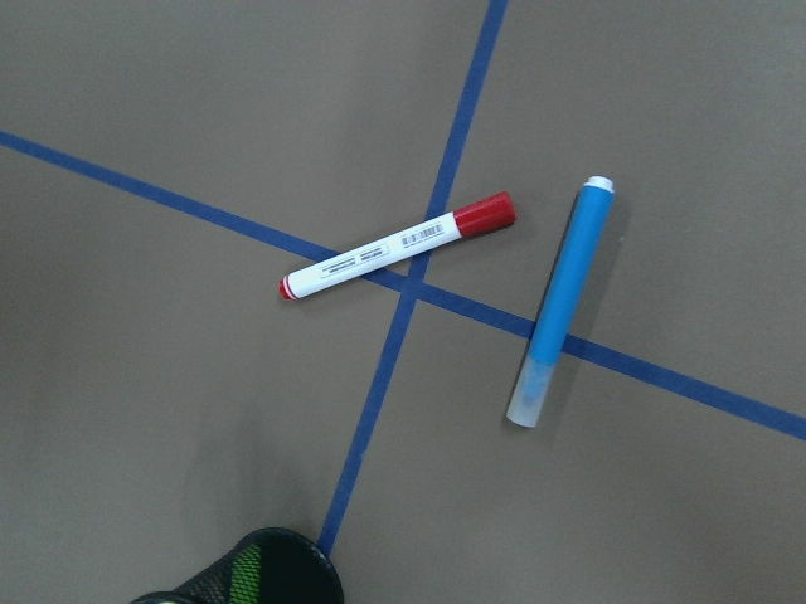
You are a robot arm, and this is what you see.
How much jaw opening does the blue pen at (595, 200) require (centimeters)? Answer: I'd estimate 1.6 centimeters.
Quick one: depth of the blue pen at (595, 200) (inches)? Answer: Roughly 11.5 inches from the viewpoint.
